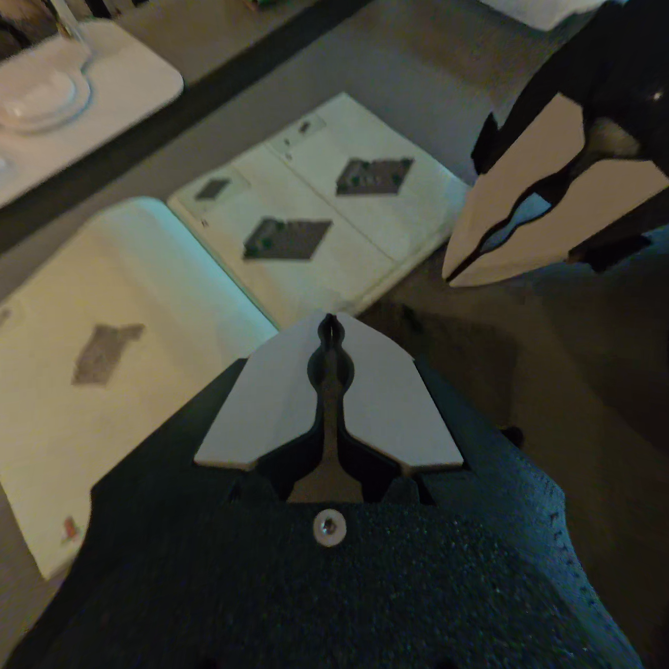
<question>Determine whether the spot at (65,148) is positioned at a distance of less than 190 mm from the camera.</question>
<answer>No</answer>
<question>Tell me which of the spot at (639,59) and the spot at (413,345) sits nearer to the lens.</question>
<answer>The spot at (639,59)</answer>
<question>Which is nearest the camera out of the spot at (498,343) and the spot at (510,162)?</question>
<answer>The spot at (510,162)</answer>
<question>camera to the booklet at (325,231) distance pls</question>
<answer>224 mm</answer>
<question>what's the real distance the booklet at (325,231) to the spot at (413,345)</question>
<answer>112 mm</answer>
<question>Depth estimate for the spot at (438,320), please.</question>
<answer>200 mm</answer>
